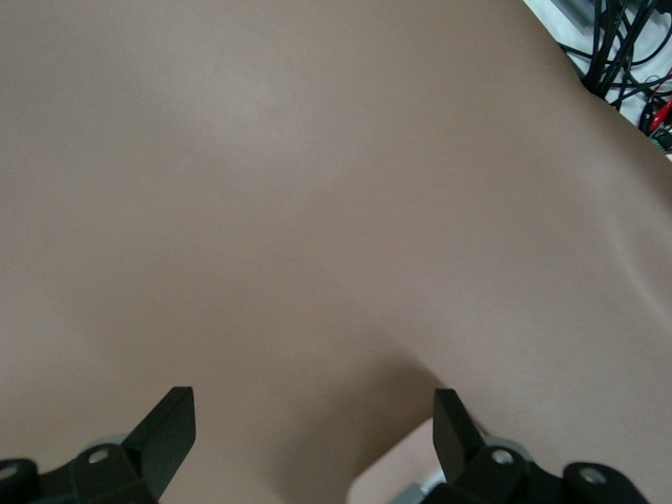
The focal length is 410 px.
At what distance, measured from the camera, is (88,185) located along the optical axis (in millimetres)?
491

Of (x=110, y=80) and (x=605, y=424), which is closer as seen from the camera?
(x=110, y=80)

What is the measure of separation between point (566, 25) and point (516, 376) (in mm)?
436

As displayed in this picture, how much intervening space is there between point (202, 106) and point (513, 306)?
45.3 centimetres

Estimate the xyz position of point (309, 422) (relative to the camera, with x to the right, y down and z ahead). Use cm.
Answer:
(-3.8, 21.2, 51.8)

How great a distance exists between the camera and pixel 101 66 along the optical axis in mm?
479

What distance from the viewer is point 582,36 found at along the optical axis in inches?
19.32

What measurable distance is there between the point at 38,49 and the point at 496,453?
0.62 metres

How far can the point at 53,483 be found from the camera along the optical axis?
0.334 ft

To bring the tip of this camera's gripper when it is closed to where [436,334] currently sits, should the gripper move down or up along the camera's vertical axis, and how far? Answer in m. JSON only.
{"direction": "down", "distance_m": 0.035}

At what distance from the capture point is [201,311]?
1.656ft

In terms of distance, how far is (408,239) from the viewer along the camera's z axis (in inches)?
19.66

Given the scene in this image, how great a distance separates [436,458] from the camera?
407mm

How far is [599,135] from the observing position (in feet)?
1.61

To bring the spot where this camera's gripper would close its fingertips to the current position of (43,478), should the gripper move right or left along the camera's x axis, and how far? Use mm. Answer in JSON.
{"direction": "left", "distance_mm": 66}

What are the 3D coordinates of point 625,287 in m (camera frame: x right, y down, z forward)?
(0.358, 0.039, 0.506)

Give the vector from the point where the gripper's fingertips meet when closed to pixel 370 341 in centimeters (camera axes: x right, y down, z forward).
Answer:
(4.9, 4.4, 34.5)

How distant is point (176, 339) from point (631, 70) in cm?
64.7

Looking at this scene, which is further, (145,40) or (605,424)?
(605,424)

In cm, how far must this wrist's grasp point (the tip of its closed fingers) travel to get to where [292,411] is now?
38.0

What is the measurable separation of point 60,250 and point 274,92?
326mm

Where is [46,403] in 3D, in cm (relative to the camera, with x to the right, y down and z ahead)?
(-37.2, 18.7, 51.3)

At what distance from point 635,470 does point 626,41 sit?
533 millimetres

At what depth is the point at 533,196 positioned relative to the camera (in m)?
0.50

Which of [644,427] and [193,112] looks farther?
[644,427]
